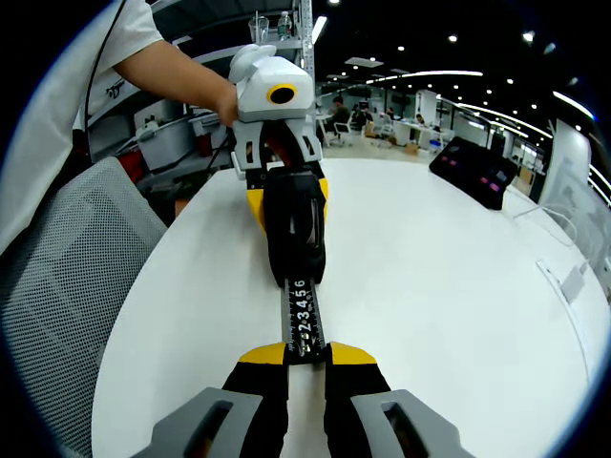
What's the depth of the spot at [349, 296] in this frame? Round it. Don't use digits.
Seven inches
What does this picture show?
A gripper's yellow-tipped jaws hold one end of a black tape with white numbers over a white table, while a person's hand holds another gripper device at the other end, with an office in the background.
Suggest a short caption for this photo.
Two grippers with a numbered tape
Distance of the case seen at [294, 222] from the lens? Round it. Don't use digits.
Six inches
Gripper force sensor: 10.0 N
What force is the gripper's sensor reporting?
10.0 N
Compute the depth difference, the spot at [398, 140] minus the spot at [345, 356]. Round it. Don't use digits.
One hundred fifty-one inches
